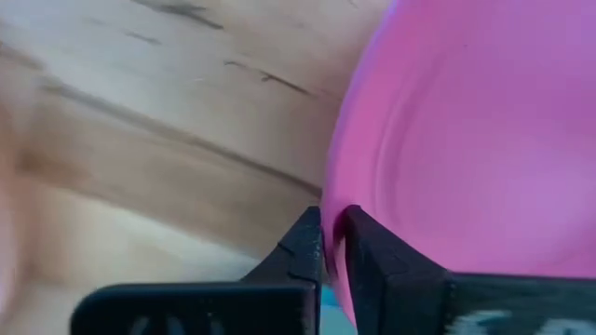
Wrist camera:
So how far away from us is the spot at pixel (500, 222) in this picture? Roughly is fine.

About 0.13 m

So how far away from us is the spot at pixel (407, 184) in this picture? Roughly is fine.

About 0.12 m

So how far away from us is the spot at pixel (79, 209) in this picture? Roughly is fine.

About 0.12 m

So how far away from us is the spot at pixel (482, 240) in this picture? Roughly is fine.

About 0.13 m

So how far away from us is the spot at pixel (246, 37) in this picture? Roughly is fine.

About 0.10 m

